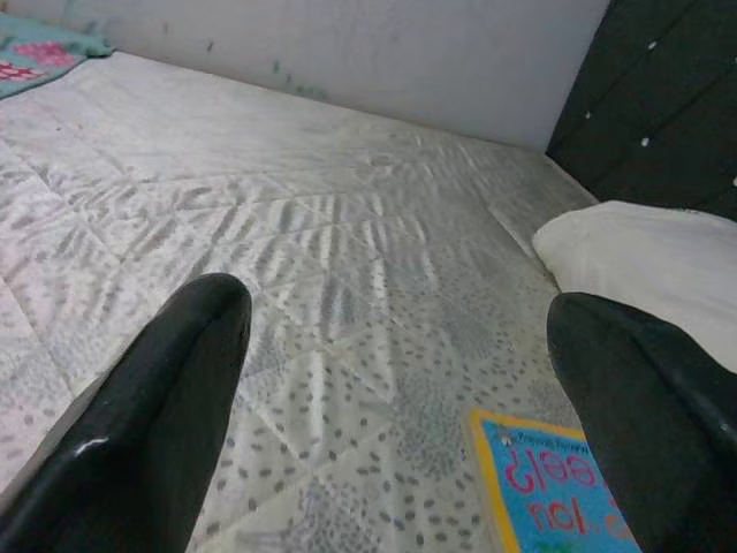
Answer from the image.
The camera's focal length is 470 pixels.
[request] I wonder if the book at column 553, row 490 is further away from the camera than pixel column 516, row 358. Return a boolean.
[reply] false
[request] I wonder if pixel column 147, row 127 is further away from the camera than pixel column 247, row 202. Return a boolean.
[reply] true
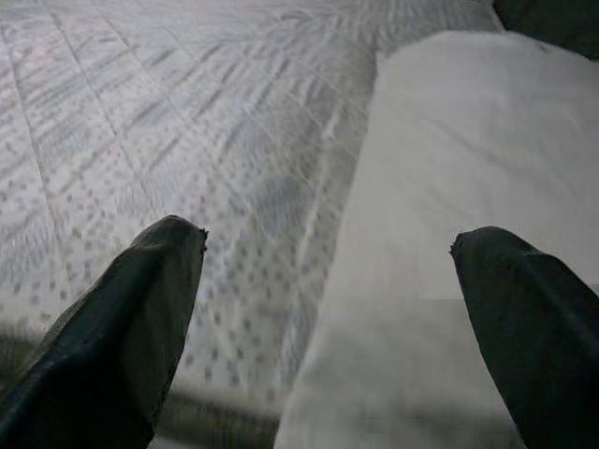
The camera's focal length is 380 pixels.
[request] I wonder if pixel column 416, row 353 is further away from the camera than the pillow at column 468, row 187. Return a boolean.
[reply] false
[request] I wonder if pixel column 137, row 145 is further away from the camera than pixel column 328, row 79. Return a boolean.
[reply] false
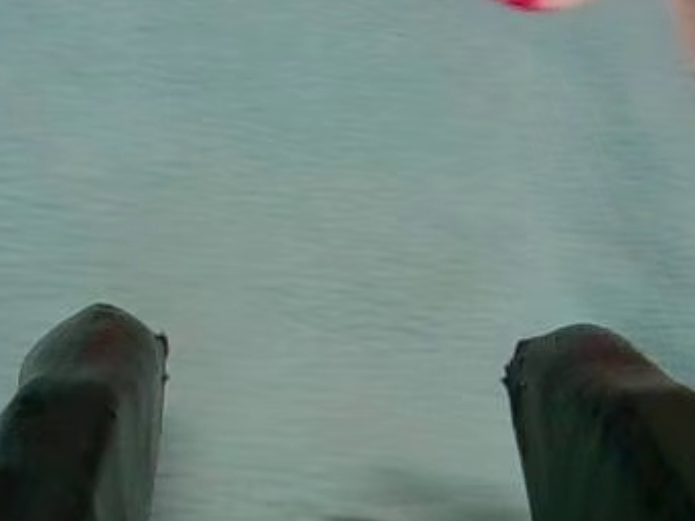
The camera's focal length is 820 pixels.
[request] I wonder if pixel column 325, row 509 is further away from the camera than pixel column 128, row 349. Return a boolean.
[reply] true
[request] I wonder if pixel column 104, row 323 is further away from the camera than pixel column 244, row 268. Return a boolean.
[reply] false
